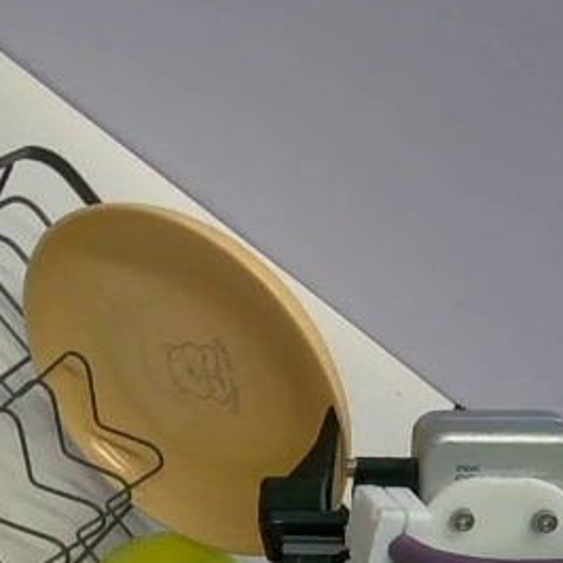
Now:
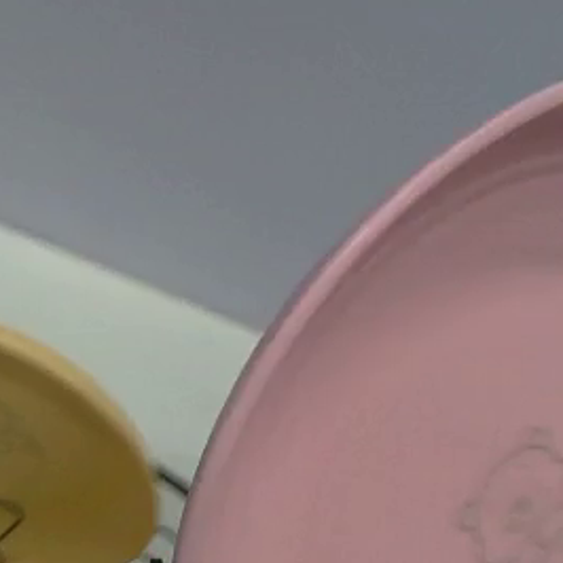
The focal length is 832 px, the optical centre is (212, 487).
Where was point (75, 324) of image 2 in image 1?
hidden
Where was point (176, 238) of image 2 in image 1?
[387, 275]
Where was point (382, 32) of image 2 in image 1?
out of view
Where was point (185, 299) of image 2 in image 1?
[379, 342]
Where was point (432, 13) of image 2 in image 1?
out of view
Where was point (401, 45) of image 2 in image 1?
out of view
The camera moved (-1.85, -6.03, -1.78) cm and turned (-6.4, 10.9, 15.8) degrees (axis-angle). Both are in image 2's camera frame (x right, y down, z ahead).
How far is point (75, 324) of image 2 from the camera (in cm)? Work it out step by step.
Match in image 1: hidden, so can't triangulate
Estimated depth: about 67.5 cm
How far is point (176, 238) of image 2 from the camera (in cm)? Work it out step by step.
Match in image 1: (387, 275)
Lens distortion: small
With the camera's turn undone = (387, 275) rotated by (6.4, -10.9, -15.8) degrees = (153, 158)
Shift in y = 158 - 238 = -80 px
Pixels from centre = 158 - 487 = -329 px
Depth = (focal length * move down - pixels from centre * move ahead) / shift = (832 * (-6.03) - (-329) * (-1.78)) / (-80) = (-5016.96 - 585.62) / (-80) = -5602.58 / (-80) = 70.0 cm
